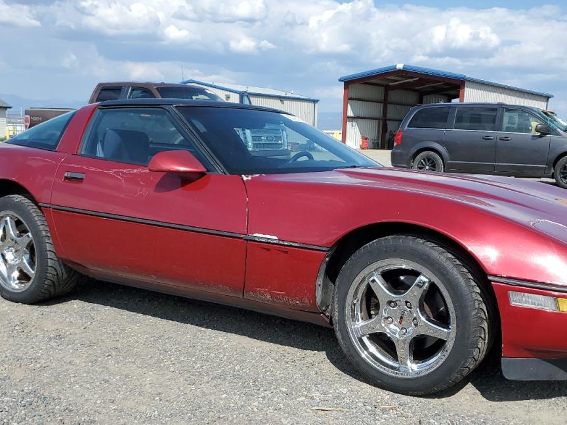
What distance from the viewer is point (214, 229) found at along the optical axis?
3300 millimetres

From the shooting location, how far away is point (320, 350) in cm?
341

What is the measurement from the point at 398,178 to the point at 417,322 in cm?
85

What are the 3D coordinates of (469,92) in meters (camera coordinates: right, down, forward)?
(9.00, -5.78, 31.28)

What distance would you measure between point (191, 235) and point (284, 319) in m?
0.92

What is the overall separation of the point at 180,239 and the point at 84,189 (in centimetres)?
80

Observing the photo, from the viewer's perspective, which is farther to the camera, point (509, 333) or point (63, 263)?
point (63, 263)

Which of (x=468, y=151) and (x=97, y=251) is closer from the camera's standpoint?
(x=97, y=251)

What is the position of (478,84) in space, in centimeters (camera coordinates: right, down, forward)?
(959, -628, 3186)

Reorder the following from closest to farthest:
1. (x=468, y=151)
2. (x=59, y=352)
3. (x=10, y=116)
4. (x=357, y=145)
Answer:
1. (x=59, y=352)
2. (x=468, y=151)
3. (x=357, y=145)
4. (x=10, y=116)

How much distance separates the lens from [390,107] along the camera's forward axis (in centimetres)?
3622

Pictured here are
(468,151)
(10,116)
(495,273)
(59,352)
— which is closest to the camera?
(495,273)

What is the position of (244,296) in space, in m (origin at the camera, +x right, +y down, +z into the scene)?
(-0.20, 0.43, 3.29)

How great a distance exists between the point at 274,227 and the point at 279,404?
2.78ft

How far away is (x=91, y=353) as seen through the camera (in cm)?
338

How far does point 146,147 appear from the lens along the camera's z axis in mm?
3853

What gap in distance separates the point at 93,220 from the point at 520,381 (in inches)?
97.7

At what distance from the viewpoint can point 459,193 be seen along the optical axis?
3.01 metres

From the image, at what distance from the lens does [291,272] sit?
10.2 ft

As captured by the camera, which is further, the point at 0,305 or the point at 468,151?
the point at 468,151

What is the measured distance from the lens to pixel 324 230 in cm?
301

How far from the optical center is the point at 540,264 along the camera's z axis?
2515 millimetres

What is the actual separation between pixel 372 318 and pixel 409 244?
410 millimetres
